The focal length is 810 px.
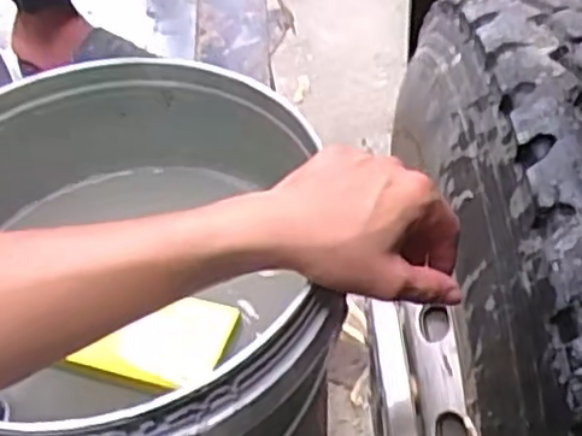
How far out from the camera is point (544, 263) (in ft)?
1.891

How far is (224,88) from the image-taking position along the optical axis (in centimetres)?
58.7

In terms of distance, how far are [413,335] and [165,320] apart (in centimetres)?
43.8

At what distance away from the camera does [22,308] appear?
397 millimetres

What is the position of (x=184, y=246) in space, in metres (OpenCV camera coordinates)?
(-0.055, 0.015, 0.418)

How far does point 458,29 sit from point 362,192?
430mm

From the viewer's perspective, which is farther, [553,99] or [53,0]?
[53,0]

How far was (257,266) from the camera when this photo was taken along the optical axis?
1.419 feet

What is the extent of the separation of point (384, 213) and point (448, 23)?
484mm

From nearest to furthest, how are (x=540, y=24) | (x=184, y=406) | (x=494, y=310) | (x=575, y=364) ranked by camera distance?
(x=184, y=406), (x=575, y=364), (x=494, y=310), (x=540, y=24)

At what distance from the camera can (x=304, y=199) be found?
1.458ft

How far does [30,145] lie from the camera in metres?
0.597

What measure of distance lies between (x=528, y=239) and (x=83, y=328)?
1.121ft

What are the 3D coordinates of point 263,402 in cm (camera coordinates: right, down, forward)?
(-1.5, 10.1, 44.0)

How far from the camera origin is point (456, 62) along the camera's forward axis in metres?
0.800

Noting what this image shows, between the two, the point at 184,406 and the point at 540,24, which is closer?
the point at 184,406

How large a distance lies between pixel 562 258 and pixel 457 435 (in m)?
0.335

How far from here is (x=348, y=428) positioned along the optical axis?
61.55 inches

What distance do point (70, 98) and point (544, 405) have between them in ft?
1.346

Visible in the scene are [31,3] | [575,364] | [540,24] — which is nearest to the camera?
[575,364]

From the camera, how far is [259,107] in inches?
22.66

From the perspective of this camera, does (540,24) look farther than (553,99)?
Yes

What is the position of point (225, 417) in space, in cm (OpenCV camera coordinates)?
(-3.5, 10.7, 43.1)
